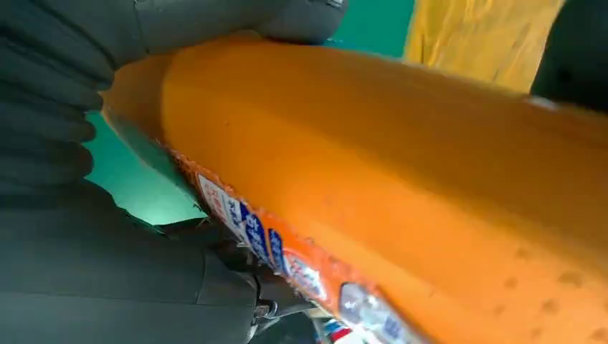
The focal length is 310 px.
Q: Estimate the camera's range to the point at 451,21. In cm, please.
A: about 37.4 centimetres
Q: How far back from the lens is the point at 427,38? In cm, please.
A: about 38.2 centimetres
Q: What's the camera depth reading for the point at 380,39? In cm, please.
A: about 36.0 centimetres
Q: which is nearer, the point at 353,21 or the point at 413,51
A: the point at 353,21
Q: How far is the point at 453,44 from the point at 380,39? In cm, please.
A: about 11.4 centimetres
Q: distance camera the point at 453,44
In cm, please.
A: about 40.1 centimetres
Q: please estimate depth for the point at 405,19
In cm, please.
A: about 35.2 centimetres
